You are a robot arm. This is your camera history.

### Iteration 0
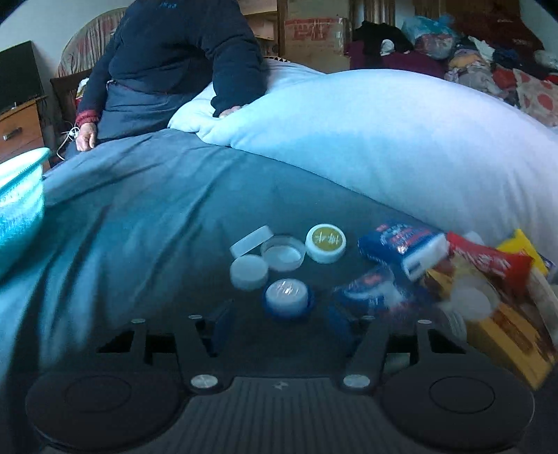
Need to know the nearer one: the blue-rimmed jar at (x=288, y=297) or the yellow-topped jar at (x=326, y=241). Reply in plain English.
Of the blue-rimmed jar at (x=288, y=297) and the yellow-topped jar at (x=326, y=241), the camera is closer to the blue-rimmed jar.
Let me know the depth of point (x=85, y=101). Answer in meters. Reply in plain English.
Seen from the camera, point (x=85, y=101) lies at a depth of 0.60 m.
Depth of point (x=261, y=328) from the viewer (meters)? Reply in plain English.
Point (x=261, y=328) has a depth from the camera of 0.18 m.

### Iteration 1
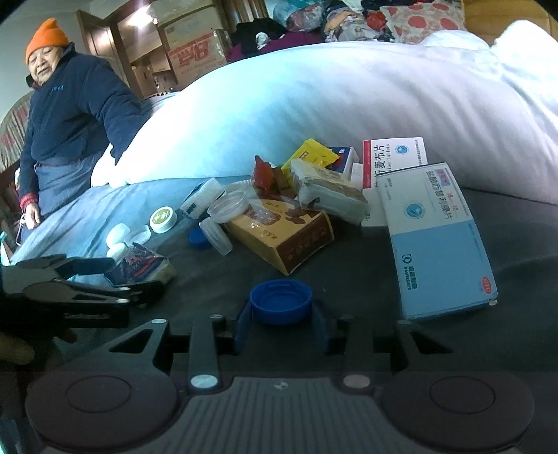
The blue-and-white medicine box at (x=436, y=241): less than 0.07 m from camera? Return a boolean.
false
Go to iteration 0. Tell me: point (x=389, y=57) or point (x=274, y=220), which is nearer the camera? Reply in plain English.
In the comparison between point (x=389, y=57) and point (x=274, y=220), the closer to the camera is point (x=274, y=220).
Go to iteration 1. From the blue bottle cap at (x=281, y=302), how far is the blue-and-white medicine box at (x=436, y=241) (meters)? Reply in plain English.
A string stretched from the blue bottle cap at (x=281, y=302) to the blue-and-white medicine box at (x=436, y=241) would measure 0.10 m.
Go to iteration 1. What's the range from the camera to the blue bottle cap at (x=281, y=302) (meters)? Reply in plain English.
The estimated depth of the blue bottle cap at (x=281, y=302) from the camera is 0.14 m.
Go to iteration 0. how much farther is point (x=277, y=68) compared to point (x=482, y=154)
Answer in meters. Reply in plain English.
Depth-wise, point (x=277, y=68) exceeds point (x=482, y=154) by 0.48 m.
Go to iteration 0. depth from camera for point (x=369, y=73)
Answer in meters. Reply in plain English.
Point (x=369, y=73) sits 0.34 m from the camera.
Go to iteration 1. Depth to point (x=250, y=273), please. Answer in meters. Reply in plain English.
The estimated depth of point (x=250, y=273) from the camera is 0.21 m.
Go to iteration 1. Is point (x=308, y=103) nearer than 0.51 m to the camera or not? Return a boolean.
true
